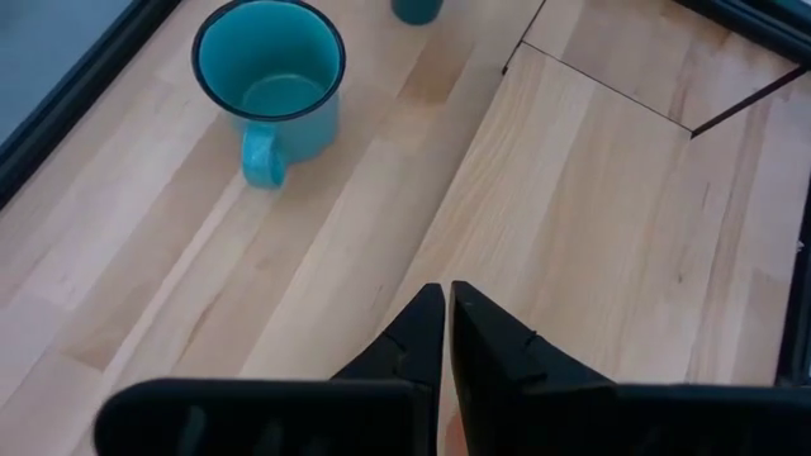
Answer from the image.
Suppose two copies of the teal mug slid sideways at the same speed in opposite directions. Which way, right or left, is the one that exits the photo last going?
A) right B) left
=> A
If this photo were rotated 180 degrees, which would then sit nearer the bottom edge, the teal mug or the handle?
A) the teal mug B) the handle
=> A
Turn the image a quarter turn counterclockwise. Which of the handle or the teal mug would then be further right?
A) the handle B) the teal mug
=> A
